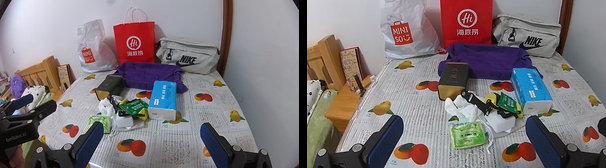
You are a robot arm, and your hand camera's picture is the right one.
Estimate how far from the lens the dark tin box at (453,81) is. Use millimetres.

I'd say 403 mm.

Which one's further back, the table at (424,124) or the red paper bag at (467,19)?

Farther: the red paper bag

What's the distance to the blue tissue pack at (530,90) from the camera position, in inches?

The depth is 14.8 in.

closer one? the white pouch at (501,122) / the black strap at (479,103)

The white pouch is closer.

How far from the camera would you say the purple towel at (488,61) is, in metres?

It's 0.601 m away.

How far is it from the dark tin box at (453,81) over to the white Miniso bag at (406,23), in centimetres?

roughly 30.5 cm

